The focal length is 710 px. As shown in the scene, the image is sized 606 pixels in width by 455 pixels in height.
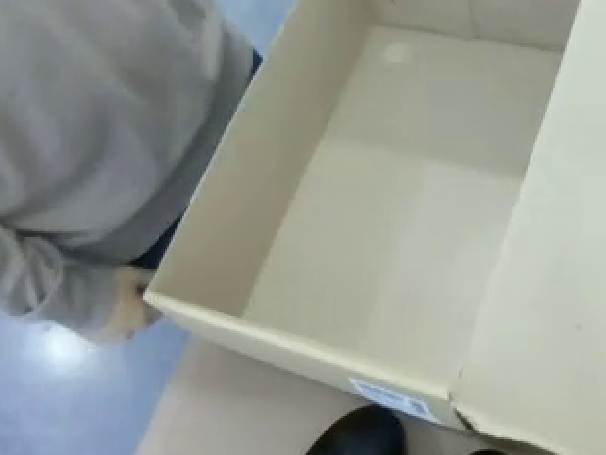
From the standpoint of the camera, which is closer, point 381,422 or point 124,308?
point 381,422

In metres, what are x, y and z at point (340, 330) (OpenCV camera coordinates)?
(0.027, 0.076, 0.518)

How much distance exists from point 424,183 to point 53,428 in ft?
4.567

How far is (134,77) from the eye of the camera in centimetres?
59.2

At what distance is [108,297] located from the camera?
2.205 ft

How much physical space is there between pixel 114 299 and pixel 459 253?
0.347 meters

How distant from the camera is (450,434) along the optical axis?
0.458 meters

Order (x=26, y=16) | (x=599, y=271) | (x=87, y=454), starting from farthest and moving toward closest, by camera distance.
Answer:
(x=87, y=454) → (x=26, y=16) → (x=599, y=271)

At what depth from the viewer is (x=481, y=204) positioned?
20.53 inches

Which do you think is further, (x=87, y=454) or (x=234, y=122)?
(x=87, y=454)

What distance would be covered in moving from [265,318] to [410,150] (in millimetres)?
178

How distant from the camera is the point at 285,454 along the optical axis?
0.496 meters

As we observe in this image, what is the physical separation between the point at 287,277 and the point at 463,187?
0.155 meters

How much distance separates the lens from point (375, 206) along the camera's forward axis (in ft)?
1.822

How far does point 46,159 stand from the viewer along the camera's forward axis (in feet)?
1.837

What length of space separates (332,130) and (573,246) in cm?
26.7

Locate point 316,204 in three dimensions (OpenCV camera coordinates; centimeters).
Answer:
(1.1, -1.8, 57.5)

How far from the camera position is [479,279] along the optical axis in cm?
49.5

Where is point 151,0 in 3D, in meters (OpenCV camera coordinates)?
(-0.134, -0.195, 0.585)

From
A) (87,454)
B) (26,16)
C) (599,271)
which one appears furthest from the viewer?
(87,454)

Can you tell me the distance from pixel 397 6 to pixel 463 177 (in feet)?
0.568

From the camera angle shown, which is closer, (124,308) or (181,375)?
(181,375)

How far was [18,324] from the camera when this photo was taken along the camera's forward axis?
1.808 meters
